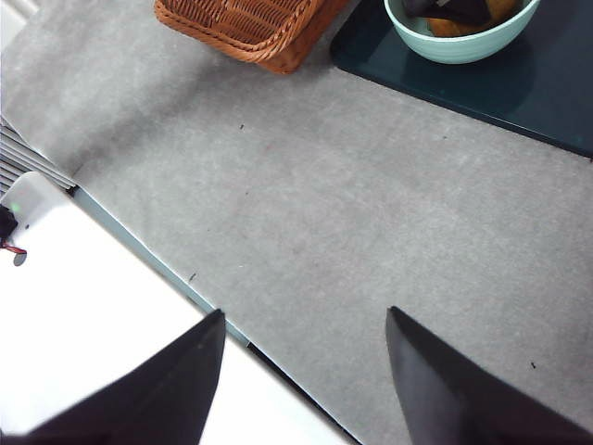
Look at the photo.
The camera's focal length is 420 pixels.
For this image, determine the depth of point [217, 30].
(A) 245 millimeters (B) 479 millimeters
B
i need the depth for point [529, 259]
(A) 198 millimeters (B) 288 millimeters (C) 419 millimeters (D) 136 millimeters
B
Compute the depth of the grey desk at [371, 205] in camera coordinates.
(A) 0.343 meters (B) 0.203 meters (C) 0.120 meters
A
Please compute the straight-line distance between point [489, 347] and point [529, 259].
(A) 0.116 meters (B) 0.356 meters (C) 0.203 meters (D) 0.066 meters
D
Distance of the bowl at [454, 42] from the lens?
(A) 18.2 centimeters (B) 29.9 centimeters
B
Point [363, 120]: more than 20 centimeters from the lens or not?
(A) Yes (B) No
A
